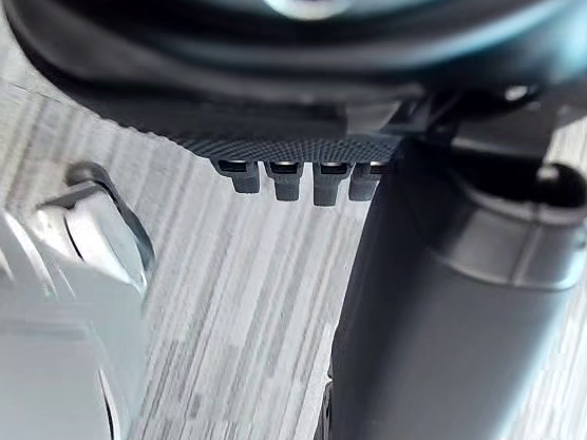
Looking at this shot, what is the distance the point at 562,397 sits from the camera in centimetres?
107.3

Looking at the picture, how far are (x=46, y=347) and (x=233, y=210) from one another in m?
0.436

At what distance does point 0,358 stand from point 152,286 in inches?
17.02

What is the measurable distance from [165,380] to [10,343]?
1.604 feet

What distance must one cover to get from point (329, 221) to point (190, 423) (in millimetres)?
491

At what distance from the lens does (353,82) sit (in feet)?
0.145

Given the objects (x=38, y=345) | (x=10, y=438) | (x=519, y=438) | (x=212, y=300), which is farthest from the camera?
(x=519, y=438)

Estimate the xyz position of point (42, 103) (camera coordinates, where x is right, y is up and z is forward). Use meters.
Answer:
(-0.380, 0.176, 0.506)

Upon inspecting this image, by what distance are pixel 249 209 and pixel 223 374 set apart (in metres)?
0.333

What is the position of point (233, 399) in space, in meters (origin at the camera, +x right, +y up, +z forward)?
(-0.121, -0.366, 0.634)

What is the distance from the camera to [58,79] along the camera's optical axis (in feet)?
0.166

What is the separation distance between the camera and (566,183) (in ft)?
0.141

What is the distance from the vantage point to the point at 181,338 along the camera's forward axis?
593mm

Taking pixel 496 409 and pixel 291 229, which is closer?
pixel 496 409

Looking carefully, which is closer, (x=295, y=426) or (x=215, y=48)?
(x=215, y=48)

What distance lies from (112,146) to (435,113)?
0.594m

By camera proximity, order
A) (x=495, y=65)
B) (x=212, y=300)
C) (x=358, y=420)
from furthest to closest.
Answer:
1. (x=212, y=300)
2. (x=358, y=420)
3. (x=495, y=65)

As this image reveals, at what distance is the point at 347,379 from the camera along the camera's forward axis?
0.217 feet

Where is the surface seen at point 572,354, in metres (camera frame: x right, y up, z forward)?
(1.028, -0.493, 1.084)

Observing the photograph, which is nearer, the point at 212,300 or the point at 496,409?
the point at 496,409

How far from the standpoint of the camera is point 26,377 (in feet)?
0.555

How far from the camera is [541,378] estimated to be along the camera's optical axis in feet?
3.337

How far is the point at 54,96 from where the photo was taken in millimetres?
512
